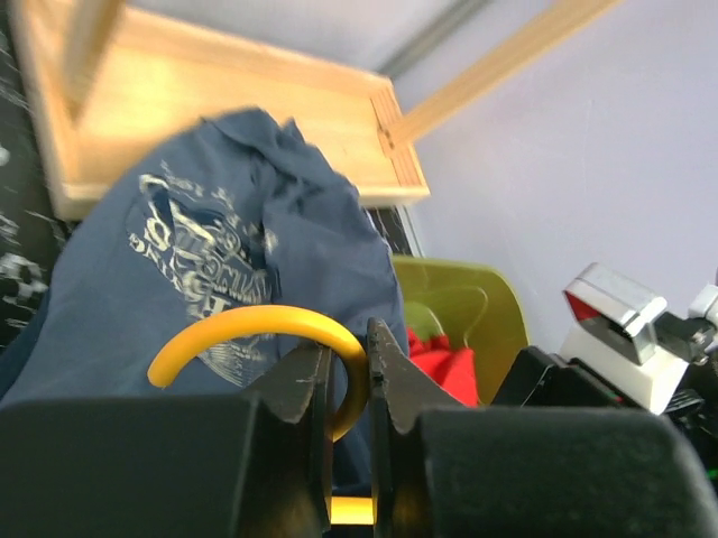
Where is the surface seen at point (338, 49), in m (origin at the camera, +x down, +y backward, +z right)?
(-0.401, -0.779, -0.040)

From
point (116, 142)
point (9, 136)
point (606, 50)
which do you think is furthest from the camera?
point (606, 50)

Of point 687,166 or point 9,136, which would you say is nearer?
point 9,136

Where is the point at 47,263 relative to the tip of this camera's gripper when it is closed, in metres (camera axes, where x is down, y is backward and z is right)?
(-0.028, -0.266, -0.299)

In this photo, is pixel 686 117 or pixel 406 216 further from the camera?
pixel 406 216

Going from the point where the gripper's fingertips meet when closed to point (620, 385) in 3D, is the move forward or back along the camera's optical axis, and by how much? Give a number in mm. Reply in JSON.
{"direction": "forward", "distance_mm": 80}

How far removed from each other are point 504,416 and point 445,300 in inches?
26.54

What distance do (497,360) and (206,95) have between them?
1.867ft

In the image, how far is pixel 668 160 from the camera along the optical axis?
0.590 metres

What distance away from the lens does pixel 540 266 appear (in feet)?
2.398

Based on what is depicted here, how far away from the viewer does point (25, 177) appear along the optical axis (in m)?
0.424

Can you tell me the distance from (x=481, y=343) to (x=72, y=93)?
0.613m

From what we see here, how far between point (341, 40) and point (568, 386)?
715 millimetres

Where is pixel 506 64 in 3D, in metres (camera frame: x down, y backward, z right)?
(-0.306, -0.636, 0.214)

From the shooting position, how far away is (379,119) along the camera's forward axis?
834 mm

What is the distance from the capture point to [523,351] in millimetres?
251

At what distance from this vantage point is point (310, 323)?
11.3cm

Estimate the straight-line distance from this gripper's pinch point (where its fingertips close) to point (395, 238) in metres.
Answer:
0.640

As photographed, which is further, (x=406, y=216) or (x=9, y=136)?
(x=406, y=216)

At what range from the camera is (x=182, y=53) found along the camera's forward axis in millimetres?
569

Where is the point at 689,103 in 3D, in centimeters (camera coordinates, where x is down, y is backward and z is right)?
(-22.2, -56.7, 43.1)

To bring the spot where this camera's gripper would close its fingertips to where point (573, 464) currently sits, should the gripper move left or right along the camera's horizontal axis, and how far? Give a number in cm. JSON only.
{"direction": "right", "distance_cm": 1.7}

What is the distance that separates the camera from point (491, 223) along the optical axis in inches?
30.77

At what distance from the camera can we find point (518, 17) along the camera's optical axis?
69.5cm

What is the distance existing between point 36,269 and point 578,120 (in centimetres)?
72.3

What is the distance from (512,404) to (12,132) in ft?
1.685

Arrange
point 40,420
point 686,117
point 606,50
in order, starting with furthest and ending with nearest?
point 606,50, point 686,117, point 40,420
